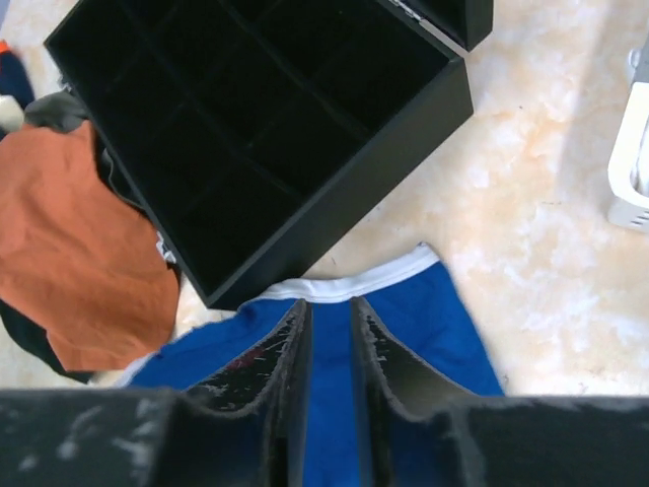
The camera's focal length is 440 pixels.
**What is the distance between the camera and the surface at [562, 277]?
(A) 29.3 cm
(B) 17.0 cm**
A

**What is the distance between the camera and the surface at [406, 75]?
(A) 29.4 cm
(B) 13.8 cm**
A

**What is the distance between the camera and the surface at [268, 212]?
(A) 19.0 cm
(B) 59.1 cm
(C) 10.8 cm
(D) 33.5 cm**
D

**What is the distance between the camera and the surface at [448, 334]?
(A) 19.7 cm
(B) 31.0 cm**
B

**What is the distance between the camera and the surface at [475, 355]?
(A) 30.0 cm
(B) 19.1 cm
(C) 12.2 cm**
A

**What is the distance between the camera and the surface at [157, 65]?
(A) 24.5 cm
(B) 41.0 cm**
B

